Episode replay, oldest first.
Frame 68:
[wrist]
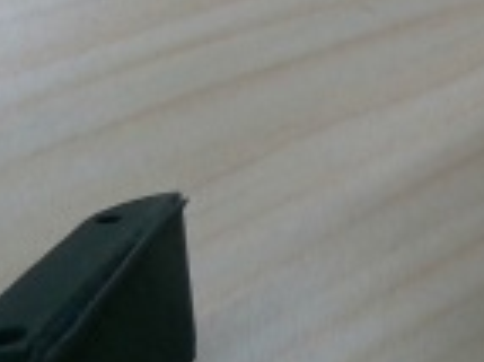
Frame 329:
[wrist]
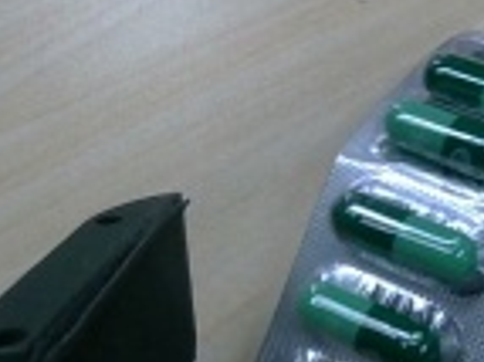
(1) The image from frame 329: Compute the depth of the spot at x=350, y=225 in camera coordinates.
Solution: 10.9 cm
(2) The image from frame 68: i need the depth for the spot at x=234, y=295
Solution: 12.7 cm
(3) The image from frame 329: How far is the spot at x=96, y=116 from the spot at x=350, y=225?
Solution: 6.3 cm
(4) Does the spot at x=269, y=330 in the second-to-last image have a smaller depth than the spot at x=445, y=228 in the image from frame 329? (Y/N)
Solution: N
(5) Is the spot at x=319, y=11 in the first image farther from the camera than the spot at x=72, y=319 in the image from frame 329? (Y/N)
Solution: Y
